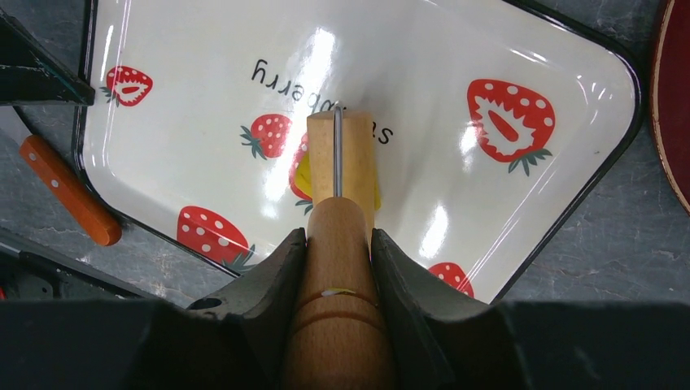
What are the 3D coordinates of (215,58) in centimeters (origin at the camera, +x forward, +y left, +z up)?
(25.0, 9.1, 9.8)

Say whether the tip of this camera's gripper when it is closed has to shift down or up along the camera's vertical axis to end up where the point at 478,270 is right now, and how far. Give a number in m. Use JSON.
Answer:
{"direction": "down", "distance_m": 0.039}

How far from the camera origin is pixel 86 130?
0.939 feet

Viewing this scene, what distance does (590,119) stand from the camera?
208 mm

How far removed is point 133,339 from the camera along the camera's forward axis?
0.035 meters

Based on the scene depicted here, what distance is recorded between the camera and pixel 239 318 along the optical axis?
2.26 inches

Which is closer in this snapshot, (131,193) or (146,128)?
(146,128)

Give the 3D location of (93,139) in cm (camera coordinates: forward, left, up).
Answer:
(29.0, 20.8, 4.8)

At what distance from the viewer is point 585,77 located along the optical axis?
0.664 ft

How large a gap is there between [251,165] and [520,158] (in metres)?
0.193

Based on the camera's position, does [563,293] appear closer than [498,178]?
No

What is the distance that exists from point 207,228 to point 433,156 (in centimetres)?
19.7

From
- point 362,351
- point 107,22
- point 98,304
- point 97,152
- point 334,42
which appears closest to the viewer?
point 98,304

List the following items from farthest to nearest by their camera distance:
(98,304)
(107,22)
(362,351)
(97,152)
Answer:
(97,152) → (107,22) → (362,351) → (98,304)

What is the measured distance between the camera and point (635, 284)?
0.798 ft

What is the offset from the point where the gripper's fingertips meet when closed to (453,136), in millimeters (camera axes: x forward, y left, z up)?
(84, -75, 57)

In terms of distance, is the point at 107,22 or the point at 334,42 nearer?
the point at 334,42

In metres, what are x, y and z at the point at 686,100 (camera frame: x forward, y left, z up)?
(0.192, -0.188, 0.053)

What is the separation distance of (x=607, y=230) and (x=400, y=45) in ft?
0.608

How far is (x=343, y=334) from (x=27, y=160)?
0.362 metres

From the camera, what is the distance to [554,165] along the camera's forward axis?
0.224 meters

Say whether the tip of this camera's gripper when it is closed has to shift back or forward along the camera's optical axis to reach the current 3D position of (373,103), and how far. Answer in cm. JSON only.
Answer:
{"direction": "forward", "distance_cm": 8.8}

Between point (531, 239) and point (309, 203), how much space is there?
0.163m

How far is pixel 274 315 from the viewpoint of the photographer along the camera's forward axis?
8.6 cm

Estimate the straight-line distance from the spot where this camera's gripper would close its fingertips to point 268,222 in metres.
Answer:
0.151

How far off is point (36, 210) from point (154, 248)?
0.134 meters

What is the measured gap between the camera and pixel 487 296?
26.8cm
